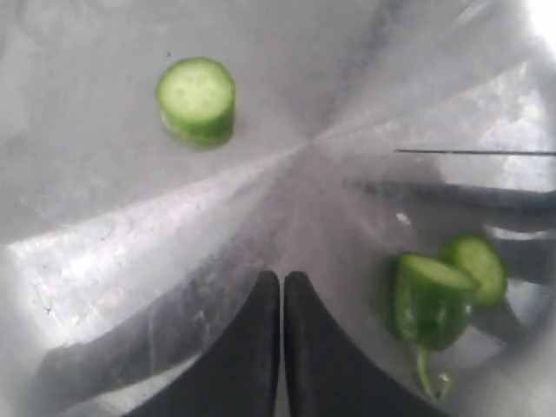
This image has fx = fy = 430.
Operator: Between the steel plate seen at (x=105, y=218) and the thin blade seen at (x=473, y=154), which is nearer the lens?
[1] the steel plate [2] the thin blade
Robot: 1
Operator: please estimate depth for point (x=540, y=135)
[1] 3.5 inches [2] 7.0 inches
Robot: 2
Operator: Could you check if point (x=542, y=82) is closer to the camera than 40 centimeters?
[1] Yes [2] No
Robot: 1
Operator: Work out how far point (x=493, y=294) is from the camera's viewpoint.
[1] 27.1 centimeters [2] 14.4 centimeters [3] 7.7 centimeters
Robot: 2
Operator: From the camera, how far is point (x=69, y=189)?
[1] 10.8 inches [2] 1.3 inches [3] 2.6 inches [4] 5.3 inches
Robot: 4
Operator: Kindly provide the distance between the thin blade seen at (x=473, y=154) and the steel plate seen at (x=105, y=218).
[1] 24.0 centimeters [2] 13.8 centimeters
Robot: 2
